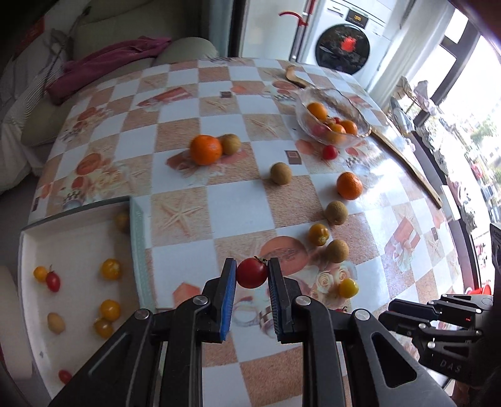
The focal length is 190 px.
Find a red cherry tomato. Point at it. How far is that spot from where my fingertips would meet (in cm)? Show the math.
Where the fingertips would meet: at (252, 264), depth ≈ 13.1 cm
Red cherry tomato: at (253, 270), depth ≈ 11.6 cm
Forward = object depth - fingertip depth = 11.6 - 13.1 = -1.5 cm
Right of the fingertips ≈ 0.1 cm
Down from the fingertips ≈ 0.0 cm
Total distance = √(forward² + right² + down²) = √((-1.5)² + 0.1² + 0.0²) = 1.5 cm
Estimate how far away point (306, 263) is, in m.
0.19
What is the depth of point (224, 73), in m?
0.33
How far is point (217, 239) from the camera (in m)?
0.19
